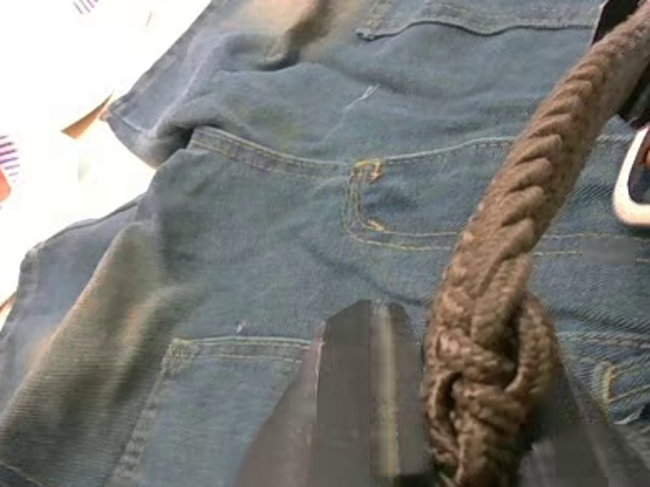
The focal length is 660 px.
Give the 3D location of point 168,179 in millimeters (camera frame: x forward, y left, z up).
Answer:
(374, 86, 35)

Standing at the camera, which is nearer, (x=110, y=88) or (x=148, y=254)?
(x=148, y=254)

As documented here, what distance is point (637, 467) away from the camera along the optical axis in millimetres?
59

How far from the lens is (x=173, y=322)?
309mm

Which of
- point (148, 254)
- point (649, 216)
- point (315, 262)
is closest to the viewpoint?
point (649, 216)

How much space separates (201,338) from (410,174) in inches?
4.56

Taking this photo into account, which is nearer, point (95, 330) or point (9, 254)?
point (95, 330)

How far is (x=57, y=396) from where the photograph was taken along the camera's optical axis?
0.31m

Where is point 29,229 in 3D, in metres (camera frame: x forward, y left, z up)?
(0.472, 0.203, 0.009)

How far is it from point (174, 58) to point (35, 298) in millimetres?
202

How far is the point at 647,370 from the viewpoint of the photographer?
154 millimetres

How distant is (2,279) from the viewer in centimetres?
45.6

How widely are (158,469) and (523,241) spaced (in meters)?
0.23

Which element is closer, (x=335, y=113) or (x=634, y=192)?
(x=634, y=192)

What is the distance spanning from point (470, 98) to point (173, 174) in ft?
0.59

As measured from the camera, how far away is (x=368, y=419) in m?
0.06

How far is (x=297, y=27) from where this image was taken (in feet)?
1.29

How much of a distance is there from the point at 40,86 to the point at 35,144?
88mm

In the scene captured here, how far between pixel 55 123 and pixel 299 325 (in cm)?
37.1

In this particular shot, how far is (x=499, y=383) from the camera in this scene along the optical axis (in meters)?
0.06

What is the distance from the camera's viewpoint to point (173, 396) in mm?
281

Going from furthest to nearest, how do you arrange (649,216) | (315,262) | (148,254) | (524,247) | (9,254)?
(9,254) → (148,254) → (315,262) → (649,216) → (524,247)

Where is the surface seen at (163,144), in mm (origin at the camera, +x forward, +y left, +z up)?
(414, 98, 59)
